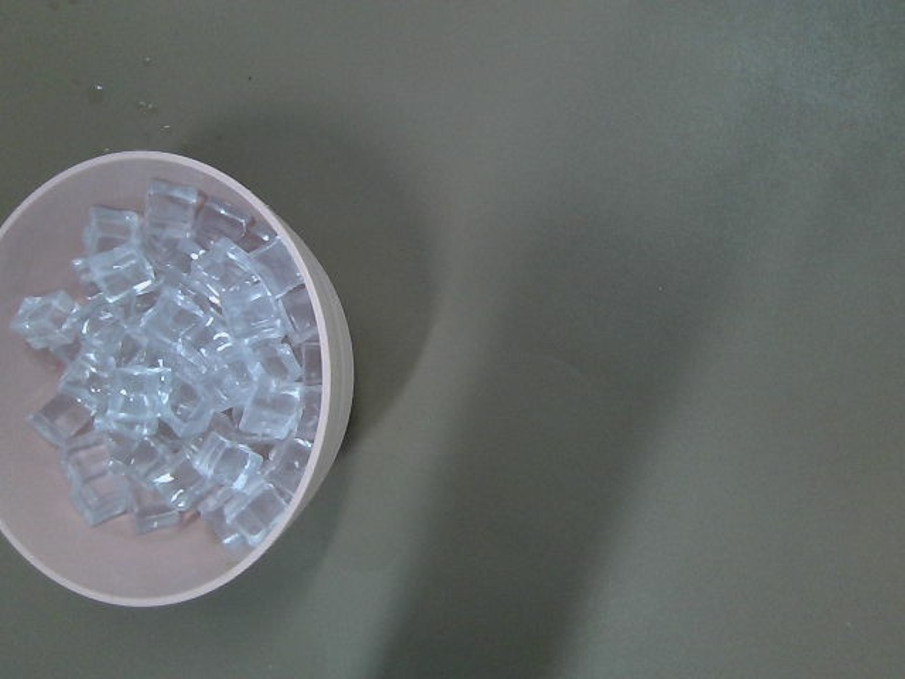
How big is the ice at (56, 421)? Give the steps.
Physical size ≈ 2.6 cm
Edge pixels: (42, 436), (76, 402)
Apparent size = √((76 − 42)² + (436 − 402)²) = 48 px
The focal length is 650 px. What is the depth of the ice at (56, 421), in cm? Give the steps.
Depth = focal length × physical size ÷ apparent size = 650 × 2.6 ÷ 48 = 35.2 cm
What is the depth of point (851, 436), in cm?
29.3
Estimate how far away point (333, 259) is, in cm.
36.5
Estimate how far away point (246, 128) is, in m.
0.38
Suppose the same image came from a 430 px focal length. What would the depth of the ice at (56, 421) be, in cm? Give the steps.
Depth = focal length × physical size ÷ apparent size = 430 × 2.6 ÷ 48 = 23.3 cm
